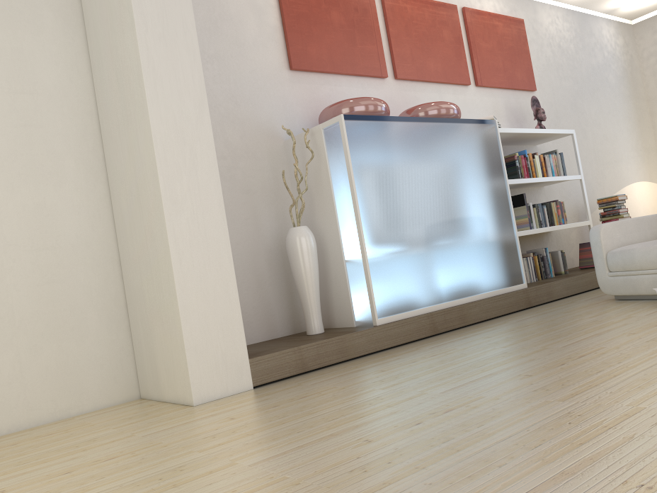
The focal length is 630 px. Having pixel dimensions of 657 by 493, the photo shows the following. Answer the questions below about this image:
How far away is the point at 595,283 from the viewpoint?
18.5 ft

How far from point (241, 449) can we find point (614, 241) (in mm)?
3542

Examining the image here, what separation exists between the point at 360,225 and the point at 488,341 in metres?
1.07

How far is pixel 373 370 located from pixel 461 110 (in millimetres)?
3409

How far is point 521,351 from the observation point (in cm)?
316

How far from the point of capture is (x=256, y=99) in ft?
14.9

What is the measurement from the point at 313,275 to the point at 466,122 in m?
1.81

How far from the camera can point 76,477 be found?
2196 millimetres

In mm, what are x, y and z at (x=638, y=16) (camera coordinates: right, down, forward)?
(4158, -3077, 8310)

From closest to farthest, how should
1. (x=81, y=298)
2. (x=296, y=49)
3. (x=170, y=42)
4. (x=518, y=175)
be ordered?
(x=170, y=42) → (x=81, y=298) → (x=296, y=49) → (x=518, y=175)

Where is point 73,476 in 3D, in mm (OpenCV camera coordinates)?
(-894, 804, 2223)

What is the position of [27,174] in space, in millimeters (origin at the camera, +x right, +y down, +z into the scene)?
(-1687, -403, 3539)

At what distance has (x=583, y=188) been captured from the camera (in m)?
6.22

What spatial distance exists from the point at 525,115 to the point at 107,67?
4484 mm

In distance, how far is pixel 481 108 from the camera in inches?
242

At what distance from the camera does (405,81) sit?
5516 millimetres

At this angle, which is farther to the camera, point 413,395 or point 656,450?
point 413,395

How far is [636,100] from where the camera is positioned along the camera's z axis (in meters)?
8.19

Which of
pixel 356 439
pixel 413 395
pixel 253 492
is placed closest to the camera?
pixel 253 492

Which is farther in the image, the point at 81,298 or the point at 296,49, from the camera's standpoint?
the point at 296,49

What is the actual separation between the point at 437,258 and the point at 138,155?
2.17m

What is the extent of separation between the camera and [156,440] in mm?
2556

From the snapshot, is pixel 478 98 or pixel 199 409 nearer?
pixel 199 409
